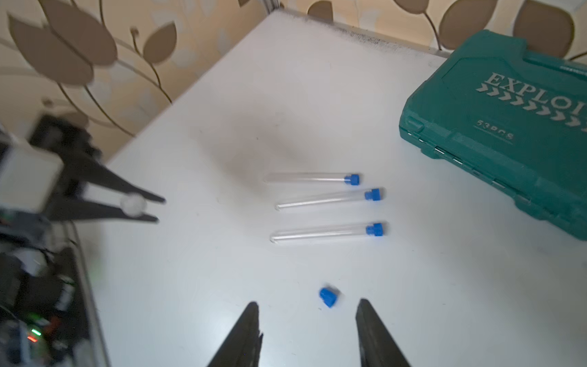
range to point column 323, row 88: 477 mm
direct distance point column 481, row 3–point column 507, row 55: 84 mm
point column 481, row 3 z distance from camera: 328 mm
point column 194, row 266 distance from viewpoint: 383 mm
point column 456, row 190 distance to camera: 304 mm
